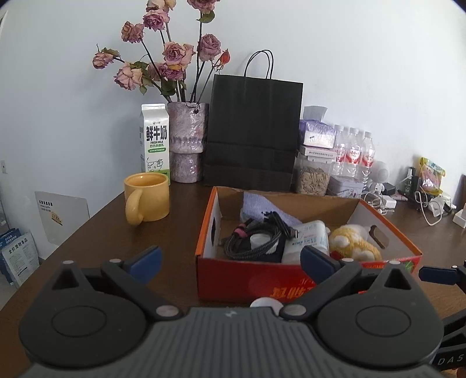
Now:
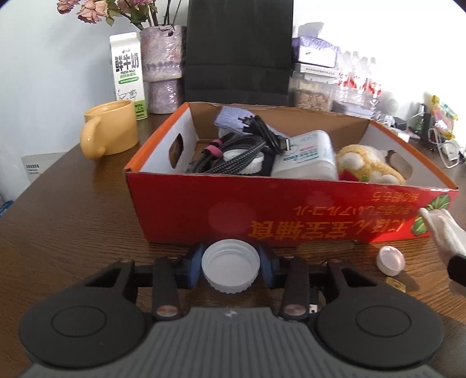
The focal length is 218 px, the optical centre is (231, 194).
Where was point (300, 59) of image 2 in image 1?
[305, 142]
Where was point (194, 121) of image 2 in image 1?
[219, 203]
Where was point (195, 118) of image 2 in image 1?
[220, 200]
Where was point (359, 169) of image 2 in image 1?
[345, 247]
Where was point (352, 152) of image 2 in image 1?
[341, 235]
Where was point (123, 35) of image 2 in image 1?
[154, 106]
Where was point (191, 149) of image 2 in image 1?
[218, 226]
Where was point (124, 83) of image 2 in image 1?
[153, 152]
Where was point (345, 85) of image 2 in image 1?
[342, 160]
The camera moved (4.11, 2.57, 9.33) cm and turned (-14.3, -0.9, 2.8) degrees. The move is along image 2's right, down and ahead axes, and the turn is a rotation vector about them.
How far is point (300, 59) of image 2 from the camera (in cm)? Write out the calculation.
Match in image 1: (305, 142)
Lens distortion: too large to triangulate
Depth by eye ~ 40.8 cm
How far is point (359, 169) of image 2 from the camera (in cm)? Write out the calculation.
Match in image 1: (345, 247)
Lens distortion: too large to triangulate
Depth by eye ~ 20.7 cm
